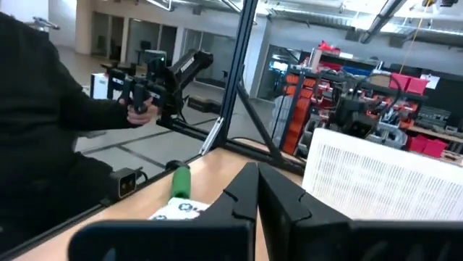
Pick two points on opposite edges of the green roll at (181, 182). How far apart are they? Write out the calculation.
Real span ≈ 3.8 cm
Endpoints: (172, 182), (190, 183)
Span in the image = √((190 − 172)² + (183 − 182)²) = 18 px
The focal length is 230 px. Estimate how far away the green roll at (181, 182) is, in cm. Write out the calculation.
Depth = focal length × real span / span in the image = 230 × 3.8 / 18 = 48.6 cm
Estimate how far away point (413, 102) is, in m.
1.89
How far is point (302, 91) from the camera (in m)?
2.52
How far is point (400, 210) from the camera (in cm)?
36.6
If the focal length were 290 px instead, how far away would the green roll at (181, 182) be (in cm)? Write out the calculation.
Depth = focal length × real span / span in the image = 290 × 3.8 / 18 = 61.2 cm
